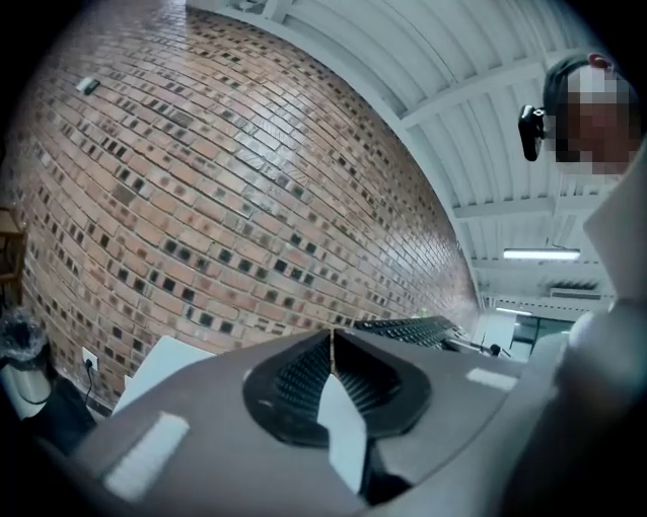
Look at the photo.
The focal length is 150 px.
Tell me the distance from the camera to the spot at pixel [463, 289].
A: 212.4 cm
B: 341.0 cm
A
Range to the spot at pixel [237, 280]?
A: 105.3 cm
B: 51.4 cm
B
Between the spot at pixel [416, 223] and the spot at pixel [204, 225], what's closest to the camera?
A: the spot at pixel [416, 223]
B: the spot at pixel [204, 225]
B
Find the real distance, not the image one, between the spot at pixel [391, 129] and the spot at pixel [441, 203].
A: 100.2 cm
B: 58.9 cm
A
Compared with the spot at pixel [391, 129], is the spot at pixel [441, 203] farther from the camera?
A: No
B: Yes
B
